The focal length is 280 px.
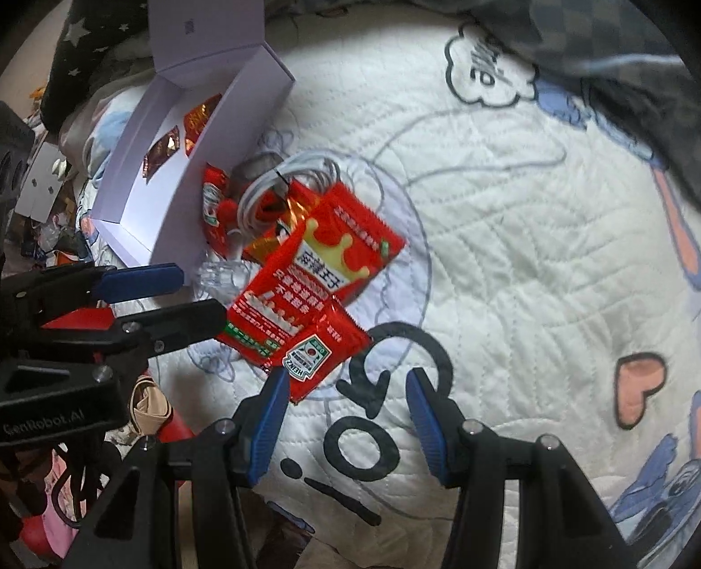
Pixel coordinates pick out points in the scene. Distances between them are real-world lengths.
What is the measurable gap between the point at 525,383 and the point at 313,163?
0.204 m

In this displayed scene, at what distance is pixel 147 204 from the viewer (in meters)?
0.256

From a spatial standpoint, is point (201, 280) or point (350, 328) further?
point (201, 280)

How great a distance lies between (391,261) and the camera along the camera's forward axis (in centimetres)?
16.7

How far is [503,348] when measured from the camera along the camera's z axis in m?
0.140

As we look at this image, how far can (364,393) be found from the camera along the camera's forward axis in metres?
0.160

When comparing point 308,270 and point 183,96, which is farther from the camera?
point 183,96

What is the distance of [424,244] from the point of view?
16.3cm

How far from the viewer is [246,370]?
0.186 meters

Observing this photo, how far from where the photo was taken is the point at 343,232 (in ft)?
0.519

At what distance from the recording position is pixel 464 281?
0.153 m

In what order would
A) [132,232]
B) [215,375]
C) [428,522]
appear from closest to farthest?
[428,522] < [215,375] < [132,232]

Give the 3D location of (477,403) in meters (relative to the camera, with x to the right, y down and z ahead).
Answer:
(0.074, 0.069, 0.140)

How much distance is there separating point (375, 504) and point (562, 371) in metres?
0.149

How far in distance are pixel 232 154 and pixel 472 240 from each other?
0.639 feet

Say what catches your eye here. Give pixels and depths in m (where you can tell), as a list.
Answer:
- open white box (240, 119): 0.188 m
- printed white quilt (506, 241): 0.148 m
- small ketchup sachet (314, 353): 0.164 m
- large red packet (335, 254): 0.159 m
- coiled white cable (259, 191)

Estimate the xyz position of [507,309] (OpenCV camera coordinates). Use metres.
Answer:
(0.091, 0.014, 0.143)

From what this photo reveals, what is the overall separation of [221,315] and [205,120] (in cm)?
21.4
